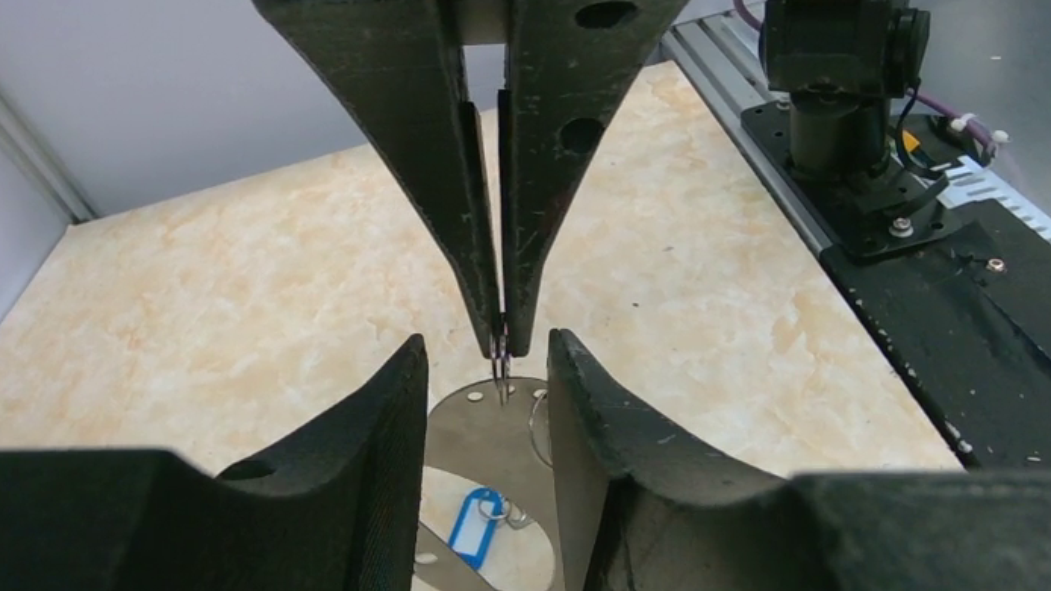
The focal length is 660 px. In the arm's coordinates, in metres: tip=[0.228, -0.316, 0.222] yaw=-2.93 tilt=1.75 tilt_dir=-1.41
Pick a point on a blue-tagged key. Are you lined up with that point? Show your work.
Blue-tagged key: at (473, 526)
Where the gripper would land if lowered straight down: (490, 345)
Offset right in the image ~ -0.074 m
Offset up in the image ~ 0.076 m, ignoring height (the point only appears below the landing spot because of the viewpoint)
Image right, in the arm's axes = (cos(yaw), sin(yaw)) = (cos(-2.93), sin(-2.93)) = (-0.978, -0.210)
Image up, in the arm's axes = (-sin(yaw), cos(yaw)) = (0.210, -0.978)
Move = offset right * image right + offset up * image up = -0.074 * (-0.978, -0.210) + 0.076 * (0.210, -0.978) = (0.088, -0.059) m
Goal = tip + move = (0.228, -0.316) + (0.088, -0.059) = (0.316, -0.375) m
Distance to move = sqrt(0.088**2 + (-0.059)**2) = 0.106 m
Lined up (within 0.02 m)? 0.106 >= 0.02, so no
